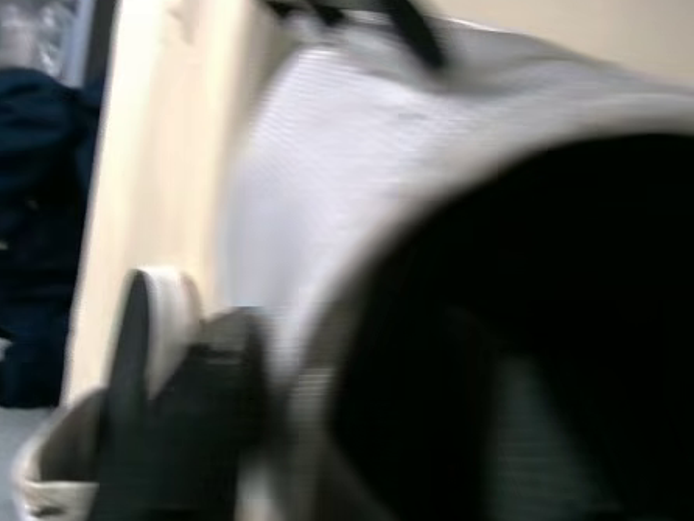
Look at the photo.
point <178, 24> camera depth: 0.416 meters
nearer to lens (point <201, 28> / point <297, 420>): point <297, 420>
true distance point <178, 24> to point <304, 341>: 0.394 meters
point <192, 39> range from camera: 0.384 meters
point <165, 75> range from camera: 0.426 meters
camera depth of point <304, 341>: 0.080 meters
